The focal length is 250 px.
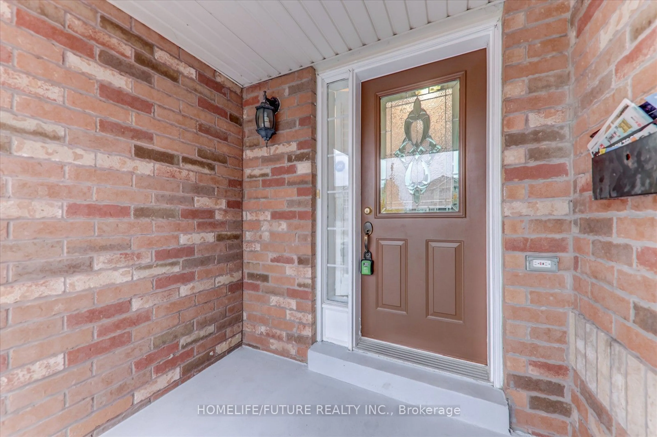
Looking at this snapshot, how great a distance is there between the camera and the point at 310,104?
2008mm

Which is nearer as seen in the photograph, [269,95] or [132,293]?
[132,293]

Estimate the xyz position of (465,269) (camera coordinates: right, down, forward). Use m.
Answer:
(0.94, 0.35, 1.70)

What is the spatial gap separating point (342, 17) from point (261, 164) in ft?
4.03

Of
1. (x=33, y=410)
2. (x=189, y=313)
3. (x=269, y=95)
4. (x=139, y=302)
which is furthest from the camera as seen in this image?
(x=269, y=95)

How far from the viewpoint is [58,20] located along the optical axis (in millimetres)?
1243

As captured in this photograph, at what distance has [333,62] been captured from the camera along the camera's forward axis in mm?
1972

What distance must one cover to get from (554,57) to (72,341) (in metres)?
2.92

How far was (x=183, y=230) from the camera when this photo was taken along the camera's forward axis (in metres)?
1.80

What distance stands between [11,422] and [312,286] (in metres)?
1.60

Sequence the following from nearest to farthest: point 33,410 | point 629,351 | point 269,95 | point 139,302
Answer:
point 629,351 → point 33,410 → point 139,302 → point 269,95

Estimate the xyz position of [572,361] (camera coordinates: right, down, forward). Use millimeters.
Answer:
(1237, 726, 1263)

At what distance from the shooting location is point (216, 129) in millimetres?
2053

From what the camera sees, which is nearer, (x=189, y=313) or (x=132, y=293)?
(x=132, y=293)

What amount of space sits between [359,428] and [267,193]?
1750 mm

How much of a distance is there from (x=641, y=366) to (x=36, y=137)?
103 inches

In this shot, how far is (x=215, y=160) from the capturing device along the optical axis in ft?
6.71

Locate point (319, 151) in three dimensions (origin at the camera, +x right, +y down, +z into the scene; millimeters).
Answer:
(-77, -556, 2059)

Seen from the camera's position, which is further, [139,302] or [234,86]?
[234,86]

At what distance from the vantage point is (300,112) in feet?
6.70

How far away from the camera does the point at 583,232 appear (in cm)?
120

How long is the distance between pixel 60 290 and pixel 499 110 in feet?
8.48

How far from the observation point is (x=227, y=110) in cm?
216
